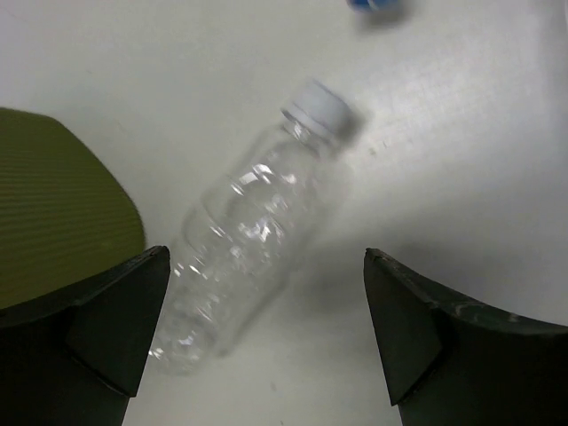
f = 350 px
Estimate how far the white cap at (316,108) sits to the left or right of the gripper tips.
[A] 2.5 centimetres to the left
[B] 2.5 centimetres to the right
[B]
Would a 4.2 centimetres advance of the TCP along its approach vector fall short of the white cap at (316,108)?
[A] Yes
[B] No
[A]
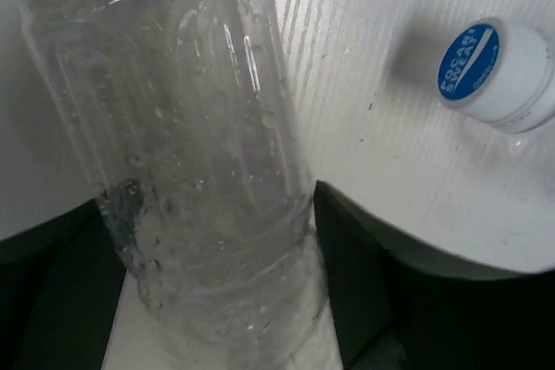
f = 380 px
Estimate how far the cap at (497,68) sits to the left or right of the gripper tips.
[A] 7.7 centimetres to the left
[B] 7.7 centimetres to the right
[B]
